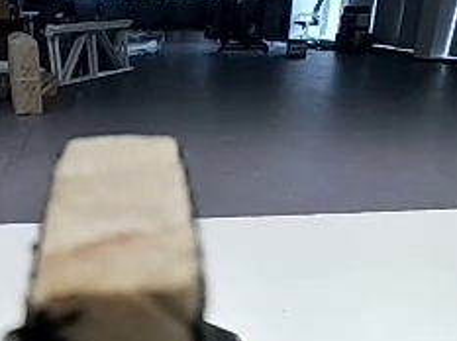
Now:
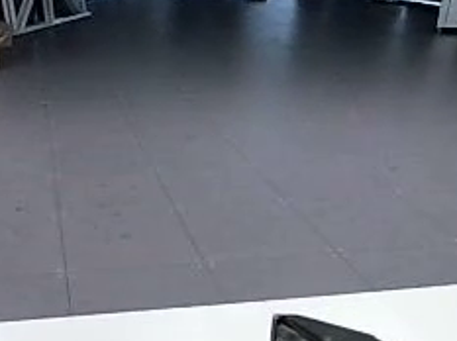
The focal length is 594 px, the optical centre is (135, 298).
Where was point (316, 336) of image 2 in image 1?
on the gripper
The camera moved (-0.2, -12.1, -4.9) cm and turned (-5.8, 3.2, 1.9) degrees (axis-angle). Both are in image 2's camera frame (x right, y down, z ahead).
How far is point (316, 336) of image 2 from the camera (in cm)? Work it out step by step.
Match in image 1: it moves with the camera, so can't triangulate
Depth by eye ≈ 8.4 cm
